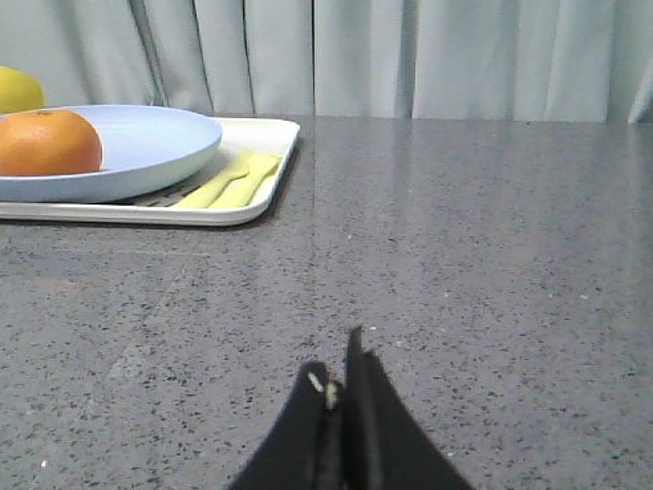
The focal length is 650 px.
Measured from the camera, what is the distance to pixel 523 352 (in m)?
0.303

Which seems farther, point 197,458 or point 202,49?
point 202,49

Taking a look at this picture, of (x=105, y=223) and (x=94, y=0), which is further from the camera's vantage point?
(x=94, y=0)

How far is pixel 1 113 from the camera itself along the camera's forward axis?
60.5 centimetres

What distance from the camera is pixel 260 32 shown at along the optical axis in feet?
2.389

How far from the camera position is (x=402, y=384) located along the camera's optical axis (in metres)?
0.280

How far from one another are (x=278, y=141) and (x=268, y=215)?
0.188 metres

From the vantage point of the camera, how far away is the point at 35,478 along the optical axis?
231 millimetres

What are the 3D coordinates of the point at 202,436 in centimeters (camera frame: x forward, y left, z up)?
(24.9, 4.7, -7.2)

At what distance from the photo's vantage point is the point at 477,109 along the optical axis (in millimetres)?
741

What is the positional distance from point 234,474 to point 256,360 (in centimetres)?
6.9

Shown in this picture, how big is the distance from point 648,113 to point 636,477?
1.936 feet

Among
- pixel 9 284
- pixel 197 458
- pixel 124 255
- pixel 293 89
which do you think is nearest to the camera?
pixel 197 458

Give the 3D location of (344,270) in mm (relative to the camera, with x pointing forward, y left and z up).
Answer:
(380, -10, -15)

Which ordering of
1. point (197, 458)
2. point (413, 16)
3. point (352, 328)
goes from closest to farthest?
point (197, 458)
point (352, 328)
point (413, 16)

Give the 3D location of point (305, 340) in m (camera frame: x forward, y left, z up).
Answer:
(0.310, 0.010, -0.045)

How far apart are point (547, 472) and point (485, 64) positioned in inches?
22.49

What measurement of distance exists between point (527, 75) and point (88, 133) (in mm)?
482

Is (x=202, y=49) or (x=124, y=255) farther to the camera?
(x=202, y=49)

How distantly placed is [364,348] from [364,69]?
50.6 cm

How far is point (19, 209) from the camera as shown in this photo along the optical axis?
0.436m

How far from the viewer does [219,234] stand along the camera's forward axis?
1.406ft

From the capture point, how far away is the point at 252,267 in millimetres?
383
